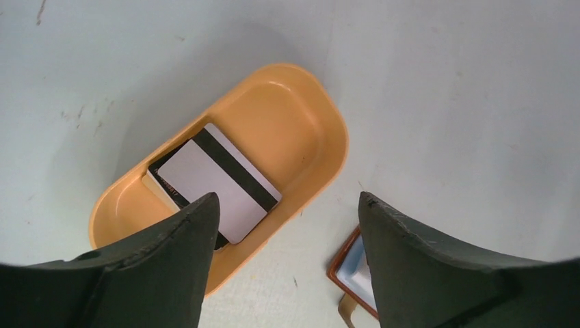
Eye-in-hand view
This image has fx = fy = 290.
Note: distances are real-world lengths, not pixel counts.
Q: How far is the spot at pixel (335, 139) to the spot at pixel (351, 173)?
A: 58 millimetres
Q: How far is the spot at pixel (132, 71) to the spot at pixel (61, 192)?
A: 99 millimetres
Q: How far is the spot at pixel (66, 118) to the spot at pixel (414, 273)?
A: 233 millimetres
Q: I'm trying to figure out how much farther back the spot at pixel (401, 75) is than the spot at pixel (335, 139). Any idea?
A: 53 millimetres
